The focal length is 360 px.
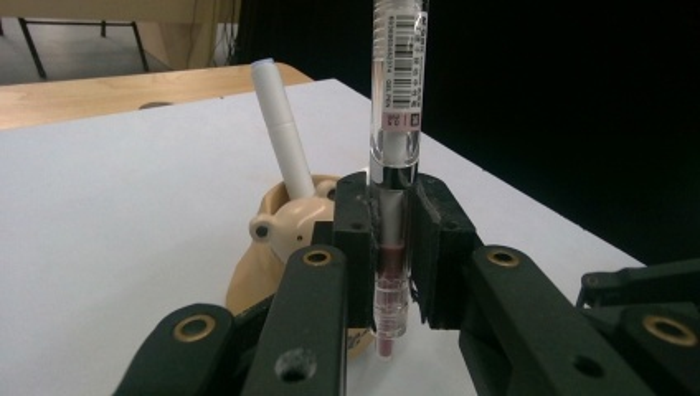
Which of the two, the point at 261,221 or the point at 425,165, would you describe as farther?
the point at 425,165

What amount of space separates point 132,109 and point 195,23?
1.460 m

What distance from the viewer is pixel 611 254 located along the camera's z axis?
37.9 cm

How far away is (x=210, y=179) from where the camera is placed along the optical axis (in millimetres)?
275

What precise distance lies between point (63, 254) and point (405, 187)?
0.199m

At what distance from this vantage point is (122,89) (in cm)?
36.6

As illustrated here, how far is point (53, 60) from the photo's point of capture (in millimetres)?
1548

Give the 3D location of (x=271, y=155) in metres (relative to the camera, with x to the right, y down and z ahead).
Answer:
(-0.071, -0.038, 0.324)

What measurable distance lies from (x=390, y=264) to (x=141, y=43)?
85.36 inches

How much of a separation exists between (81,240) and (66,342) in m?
0.063

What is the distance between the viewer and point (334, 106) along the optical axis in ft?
1.469

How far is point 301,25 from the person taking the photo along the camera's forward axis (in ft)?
4.068

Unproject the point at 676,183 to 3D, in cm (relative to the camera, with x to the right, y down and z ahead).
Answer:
(58.9, -2.6, 64.2)

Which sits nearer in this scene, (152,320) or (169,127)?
(152,320)

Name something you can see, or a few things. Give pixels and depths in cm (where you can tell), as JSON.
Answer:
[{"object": "clear-barrelled pen", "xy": [397, 124]}, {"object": "tan pen holder", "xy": [284, 240], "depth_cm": 12.2}, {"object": "white table", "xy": [124, 248], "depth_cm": 20.6}, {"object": "white marker", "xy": [283, 131], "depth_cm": 15.7}]

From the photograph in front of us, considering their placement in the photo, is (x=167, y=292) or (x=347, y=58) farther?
(x=347, y=58)

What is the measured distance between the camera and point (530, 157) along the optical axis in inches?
31.75

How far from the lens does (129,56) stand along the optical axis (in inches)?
70.23
